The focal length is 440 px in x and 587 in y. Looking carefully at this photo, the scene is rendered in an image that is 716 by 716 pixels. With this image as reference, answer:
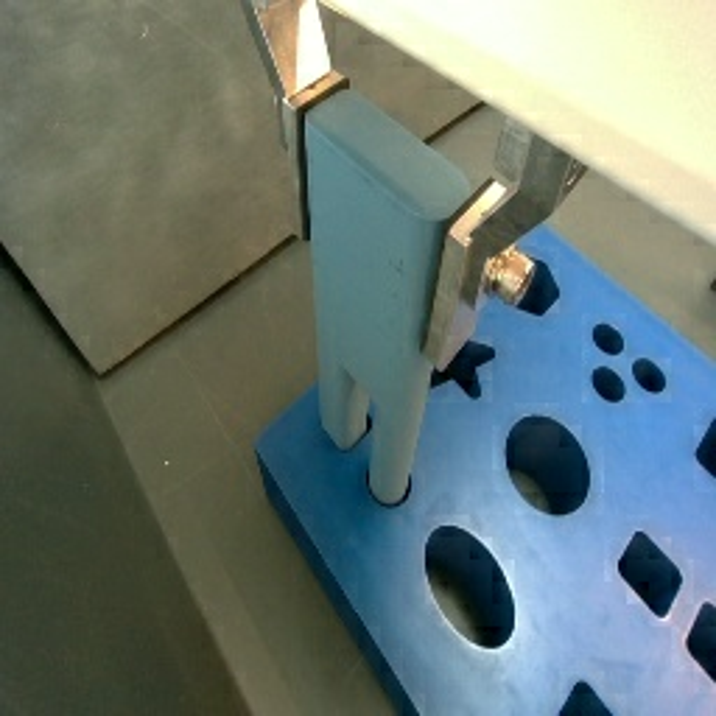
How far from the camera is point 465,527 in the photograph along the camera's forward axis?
21.4 centimetres

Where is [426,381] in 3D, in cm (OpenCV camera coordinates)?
(2.8, 0.6, 16.1)

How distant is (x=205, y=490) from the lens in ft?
0.90

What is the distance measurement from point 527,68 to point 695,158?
0.03 m

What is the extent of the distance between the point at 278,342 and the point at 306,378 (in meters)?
0.03

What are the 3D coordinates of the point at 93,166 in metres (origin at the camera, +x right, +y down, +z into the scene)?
(-0.172, -0.098, 0.292)

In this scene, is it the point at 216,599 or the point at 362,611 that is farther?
the point at 216,599

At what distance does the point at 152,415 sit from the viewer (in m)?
0.30

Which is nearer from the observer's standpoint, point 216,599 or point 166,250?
point 216,599

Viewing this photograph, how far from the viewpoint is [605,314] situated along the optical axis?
275 millimetres

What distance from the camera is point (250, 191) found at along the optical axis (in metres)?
0.35

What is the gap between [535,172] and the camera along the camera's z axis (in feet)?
0.31

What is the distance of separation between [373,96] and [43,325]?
30.3cm

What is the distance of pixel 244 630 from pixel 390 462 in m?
0.12

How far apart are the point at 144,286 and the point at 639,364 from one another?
0.33 meters

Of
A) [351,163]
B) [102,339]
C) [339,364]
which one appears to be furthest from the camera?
[102,339]

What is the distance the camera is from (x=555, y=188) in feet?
0.30

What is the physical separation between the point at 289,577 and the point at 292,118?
0.625ft

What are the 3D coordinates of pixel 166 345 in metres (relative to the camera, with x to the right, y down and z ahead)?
(-0.137, -0.009, 0.327)

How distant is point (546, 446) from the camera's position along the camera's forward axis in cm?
25.2

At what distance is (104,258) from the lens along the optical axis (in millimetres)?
302

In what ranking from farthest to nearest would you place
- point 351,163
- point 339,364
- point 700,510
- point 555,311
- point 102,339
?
point 102,339
point 555,311
point 700,510
point 339,364
point 351,163

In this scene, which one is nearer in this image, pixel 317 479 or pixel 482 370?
pixel 317 479
